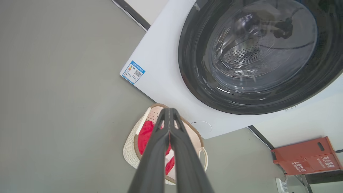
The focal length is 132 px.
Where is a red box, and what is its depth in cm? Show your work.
Pixel: (305, 156)
Opposite edges: (302, 141), (310, 173)
Size in the image = sqrt((310 - 302)^2 + (173 - 141)^2) = 33 px
Physical size ≈ 36.1 cm
Distance = focal length * physical size / size in the image = 132 * 36.1 / 33 = 144.4 cm
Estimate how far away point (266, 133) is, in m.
1.48
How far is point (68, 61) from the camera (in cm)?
52.2
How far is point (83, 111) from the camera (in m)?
0.48
